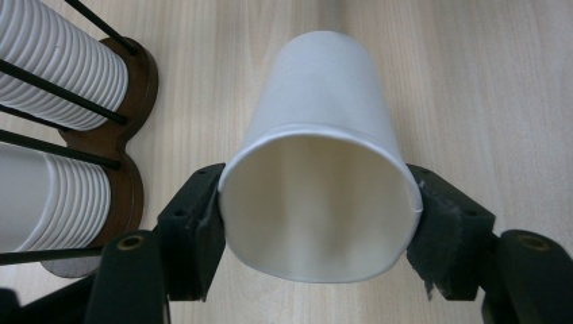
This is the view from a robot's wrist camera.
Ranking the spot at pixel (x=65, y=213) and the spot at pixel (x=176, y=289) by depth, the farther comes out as the spot at pixel (x=65, y=213).
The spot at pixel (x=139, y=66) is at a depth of 24.5 cm.
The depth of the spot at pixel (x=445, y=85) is 18.3 cm.
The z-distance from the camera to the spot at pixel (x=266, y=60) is 22.5 cm.
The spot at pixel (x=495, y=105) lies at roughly 17.2 cm from the camera.
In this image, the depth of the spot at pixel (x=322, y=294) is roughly 17.5 cm.
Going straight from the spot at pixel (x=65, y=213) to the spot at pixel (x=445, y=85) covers 25.6 cm.
